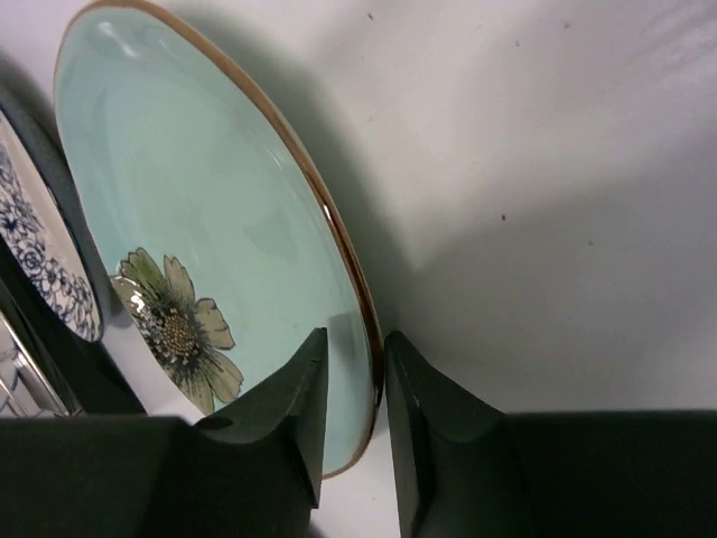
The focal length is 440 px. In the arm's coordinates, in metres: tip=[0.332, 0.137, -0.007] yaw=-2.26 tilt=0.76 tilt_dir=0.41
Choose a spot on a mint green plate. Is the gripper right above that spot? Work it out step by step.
Mint green plate: at (225, 249)
Going straight down, the gripper lands at: (358, 338)
Offset right in the image ≈ -0.067 m
Offset up in the image ≈ 0.012 m
Image right, in the arm's axes = (cos(yaw), sin(yaw)) = (cos(-2.26), sin(-2.26)) = (-0.636, -0.772)
Image up, in the arm's axes = (-sin(yaw), cos(yaw)) = (0.772, -0.636)
Move = offset right × image right + offset up × image up = -0.067 × (-0.636, -0.772) + 0.012 × (0.772, -0.636) = (0.052, 0.044) m
Goal = tip + move = (0.332, 0.137) + (0.052, 0.044) = (0.384, 0.181) m
Distance to move = √(0.052² + 0.044²) = 0.068 m
Lined up (within 0.02 m)? 0.068 ≥ 0.02, so no
